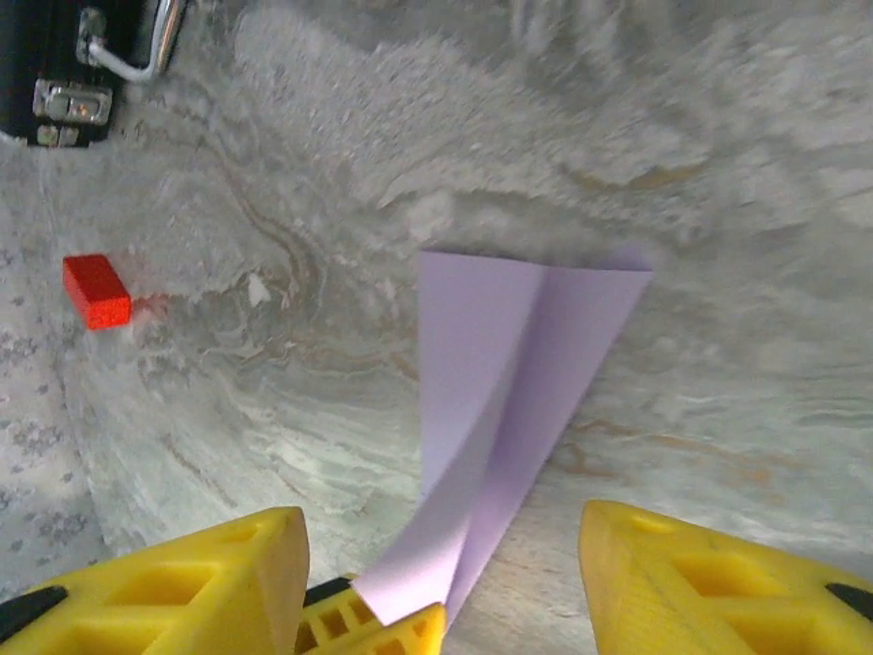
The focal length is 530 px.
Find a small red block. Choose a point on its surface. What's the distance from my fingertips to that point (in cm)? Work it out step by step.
Where the fingertips would meet: pixel (444, 529), depth ≈ 9.3 cm
Small red block: pixel (92, 283), depth ≈ 41.6 cm
Ahead = object depth - fingertip depth = 41.6 - 9.3 = 32.3 cm
Right of the fingertips ≈ -27.4 cm
Down from the fingertips ≈ -7.1 cm
Total distance = √(ahead² + right² + down²) = √(32.3² + (-27.4)² + (-7.1)²) = 42.9 cm
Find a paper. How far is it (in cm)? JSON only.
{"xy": [516, 335], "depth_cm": 17.9}
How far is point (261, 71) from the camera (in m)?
0.25
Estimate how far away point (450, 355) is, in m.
0.20
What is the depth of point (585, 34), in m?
0.14
